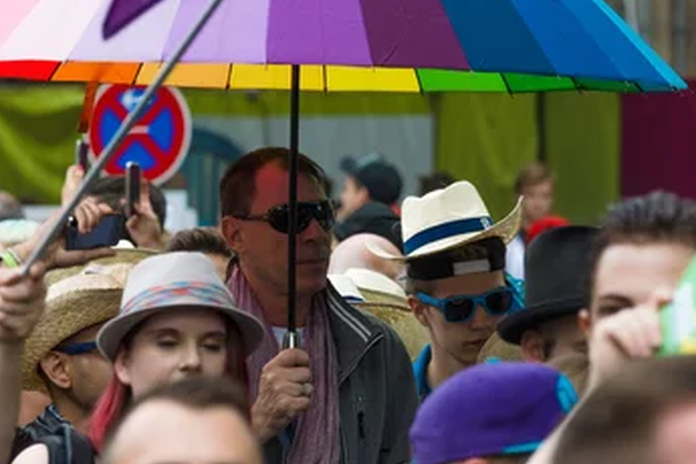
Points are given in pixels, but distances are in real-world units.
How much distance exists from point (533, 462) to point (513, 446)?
170cm

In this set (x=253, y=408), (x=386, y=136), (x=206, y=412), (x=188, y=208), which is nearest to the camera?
(x=206, y=412)

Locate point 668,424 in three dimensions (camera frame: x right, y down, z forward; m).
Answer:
(0.49, 0.29, 7.63)

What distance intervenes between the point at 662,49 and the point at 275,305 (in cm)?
3310

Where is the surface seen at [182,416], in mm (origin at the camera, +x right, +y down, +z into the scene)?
(-302, 337, 9123)

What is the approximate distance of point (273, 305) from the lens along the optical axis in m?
15.0

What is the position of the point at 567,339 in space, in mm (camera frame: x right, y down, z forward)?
(593, 291, 13502)

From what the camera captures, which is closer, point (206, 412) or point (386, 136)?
point (206, 412)

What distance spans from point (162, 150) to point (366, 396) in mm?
11152

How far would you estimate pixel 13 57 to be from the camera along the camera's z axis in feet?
42.0

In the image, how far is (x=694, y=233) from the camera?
1075 centimetres

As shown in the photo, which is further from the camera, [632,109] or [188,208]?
[632,109]

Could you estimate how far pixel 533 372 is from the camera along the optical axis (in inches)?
398

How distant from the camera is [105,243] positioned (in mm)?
18850

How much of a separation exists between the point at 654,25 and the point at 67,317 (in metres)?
33.9

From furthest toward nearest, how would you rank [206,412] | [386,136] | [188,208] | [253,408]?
[386,136] → [188,208] → [253,408] → [206,412]

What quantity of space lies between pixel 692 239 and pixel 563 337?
287cm

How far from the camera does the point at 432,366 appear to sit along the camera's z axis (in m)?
15.7

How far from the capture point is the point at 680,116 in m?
41.4

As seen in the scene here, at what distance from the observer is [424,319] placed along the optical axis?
628 inches

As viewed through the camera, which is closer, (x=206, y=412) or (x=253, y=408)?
(x=206, y=412)

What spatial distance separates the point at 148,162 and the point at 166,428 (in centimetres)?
1656

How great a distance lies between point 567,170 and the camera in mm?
42369
